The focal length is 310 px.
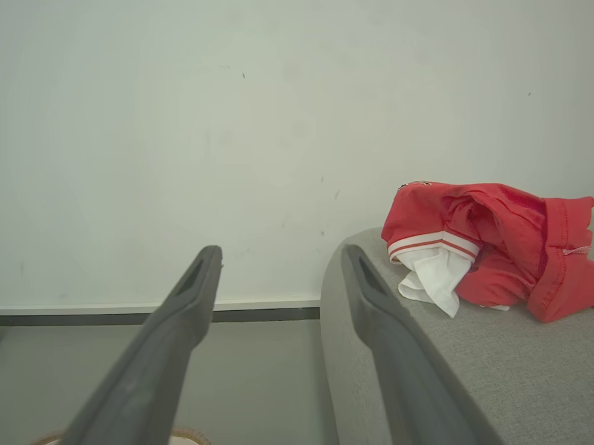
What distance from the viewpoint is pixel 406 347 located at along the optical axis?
0.068m

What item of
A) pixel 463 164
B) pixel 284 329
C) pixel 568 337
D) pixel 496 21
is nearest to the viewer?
pixel 568 337

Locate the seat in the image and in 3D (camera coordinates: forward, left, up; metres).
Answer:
[545,371], at (0.237, -0.211, -0.126)

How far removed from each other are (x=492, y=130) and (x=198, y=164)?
60.2cm

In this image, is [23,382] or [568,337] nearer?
[568,337]

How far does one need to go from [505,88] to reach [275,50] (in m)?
0.443

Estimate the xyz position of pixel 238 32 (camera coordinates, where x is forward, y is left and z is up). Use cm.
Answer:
(54.4, 10.2, 33.5)

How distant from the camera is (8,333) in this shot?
74.0cm

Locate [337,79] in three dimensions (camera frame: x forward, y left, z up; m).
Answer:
(0.575, -0.076, 0.266)

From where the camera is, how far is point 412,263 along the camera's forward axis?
0.365 m

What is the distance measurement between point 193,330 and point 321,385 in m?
0.613

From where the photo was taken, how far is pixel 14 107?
1.886ft

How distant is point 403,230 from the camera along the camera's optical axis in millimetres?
381

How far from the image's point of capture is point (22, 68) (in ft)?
1.810

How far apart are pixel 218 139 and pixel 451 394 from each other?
61.9cm

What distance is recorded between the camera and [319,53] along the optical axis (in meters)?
0.558

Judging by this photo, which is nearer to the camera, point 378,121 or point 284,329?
point 378,121

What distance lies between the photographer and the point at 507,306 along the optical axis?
0.983ft
